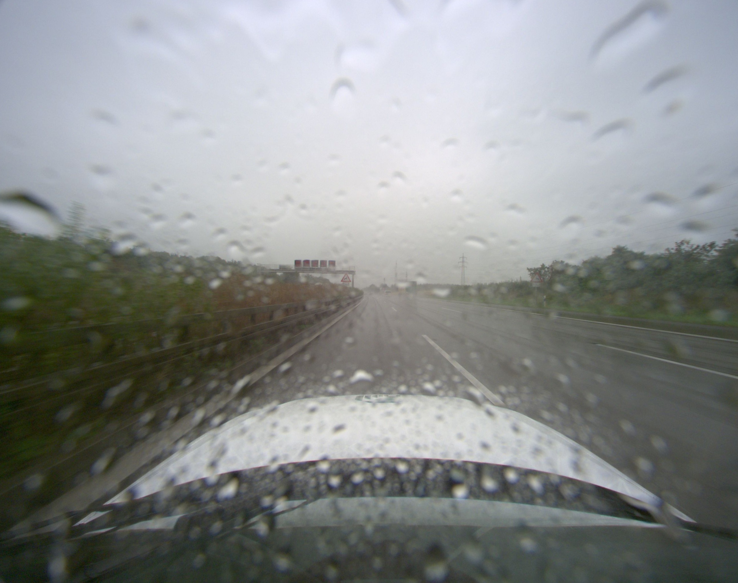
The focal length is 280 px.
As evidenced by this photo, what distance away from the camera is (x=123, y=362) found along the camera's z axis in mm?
3228

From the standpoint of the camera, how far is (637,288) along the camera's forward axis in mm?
19952

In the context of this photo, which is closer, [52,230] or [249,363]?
[52,230]

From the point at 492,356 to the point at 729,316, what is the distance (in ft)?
50.8

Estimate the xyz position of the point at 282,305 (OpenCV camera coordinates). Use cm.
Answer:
(-313, 52, 940)

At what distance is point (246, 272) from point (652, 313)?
64.6 ft

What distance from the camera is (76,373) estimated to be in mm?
2788

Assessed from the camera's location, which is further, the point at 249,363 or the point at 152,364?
the point at 249,363

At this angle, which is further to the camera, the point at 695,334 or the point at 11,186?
the point at 695,334

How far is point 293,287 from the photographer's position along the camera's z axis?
12.4 metres

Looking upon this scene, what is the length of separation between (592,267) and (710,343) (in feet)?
68.3

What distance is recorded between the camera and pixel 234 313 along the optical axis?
6.28 m

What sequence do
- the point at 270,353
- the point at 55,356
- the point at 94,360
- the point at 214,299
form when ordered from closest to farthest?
the point at 55,356
the point at 94,360
the point at 214,299
the point at 270,353

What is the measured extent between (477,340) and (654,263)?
1980 centimetres

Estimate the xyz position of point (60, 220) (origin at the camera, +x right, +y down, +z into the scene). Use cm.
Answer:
(-305, -66, 268)

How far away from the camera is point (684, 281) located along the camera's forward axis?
1662 cm

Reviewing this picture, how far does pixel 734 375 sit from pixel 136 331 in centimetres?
913

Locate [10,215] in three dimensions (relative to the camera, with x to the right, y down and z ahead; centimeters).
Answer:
(-331, -66, 251)

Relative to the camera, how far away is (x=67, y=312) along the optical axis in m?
2.86

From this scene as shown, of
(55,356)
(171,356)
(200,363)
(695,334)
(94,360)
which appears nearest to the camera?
(55,356)

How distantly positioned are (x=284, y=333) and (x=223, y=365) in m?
3.94

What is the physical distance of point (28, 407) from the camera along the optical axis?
2.32m

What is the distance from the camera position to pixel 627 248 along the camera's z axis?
22.3m
